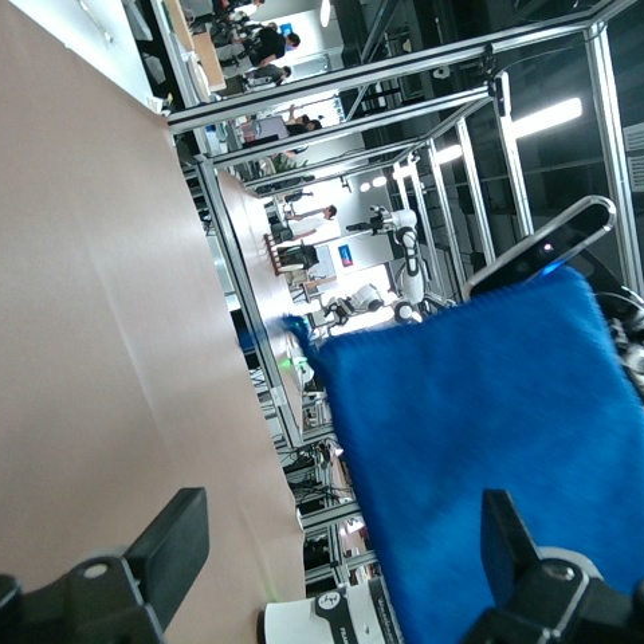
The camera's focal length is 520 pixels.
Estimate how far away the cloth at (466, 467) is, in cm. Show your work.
Physical span ≈ 11.4 cm
Opposite edges: (361, 505), (640, 406)
Span in pixels = √((640 − 361)² + (505 − 406)²) = 296 px
Distance from the camera = focal length × physical span ÷ span in pixels = 520 × 11.4 ÷ 296 = 20.0 cm
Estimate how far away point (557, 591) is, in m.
0.101
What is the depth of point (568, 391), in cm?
20.7
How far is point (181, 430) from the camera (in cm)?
76.1
